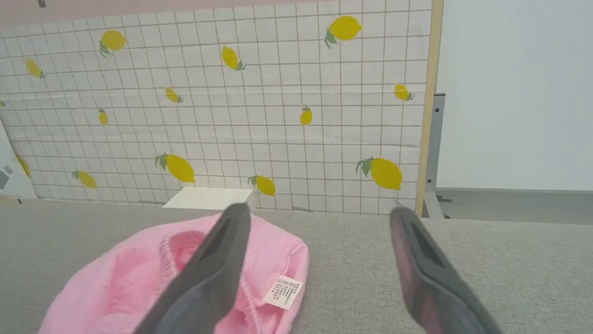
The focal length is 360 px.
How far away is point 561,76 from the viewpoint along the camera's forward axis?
79.3 centimetres

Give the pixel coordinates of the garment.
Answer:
(133,306)

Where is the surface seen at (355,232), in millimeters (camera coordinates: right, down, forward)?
(63, 70, 377)

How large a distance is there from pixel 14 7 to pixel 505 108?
119.7cm

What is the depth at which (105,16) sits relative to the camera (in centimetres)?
81.6

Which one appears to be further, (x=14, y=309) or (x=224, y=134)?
(x=224, y=134)

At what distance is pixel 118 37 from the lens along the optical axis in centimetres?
82.8

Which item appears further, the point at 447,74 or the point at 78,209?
the point at 447,74

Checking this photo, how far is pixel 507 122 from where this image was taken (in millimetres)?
858

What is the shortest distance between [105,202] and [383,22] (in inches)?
35.22

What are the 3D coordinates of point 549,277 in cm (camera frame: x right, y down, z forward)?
(22.2, 9.8, 30.0)

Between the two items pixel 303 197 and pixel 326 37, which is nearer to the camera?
pixel 326 37

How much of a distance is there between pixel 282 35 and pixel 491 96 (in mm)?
516

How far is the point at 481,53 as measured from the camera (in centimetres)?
81.4

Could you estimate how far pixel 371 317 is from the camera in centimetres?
27.6

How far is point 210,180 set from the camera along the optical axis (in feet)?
3.059

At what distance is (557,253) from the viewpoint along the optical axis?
0.329 meters

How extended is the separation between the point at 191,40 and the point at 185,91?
11.7 cm
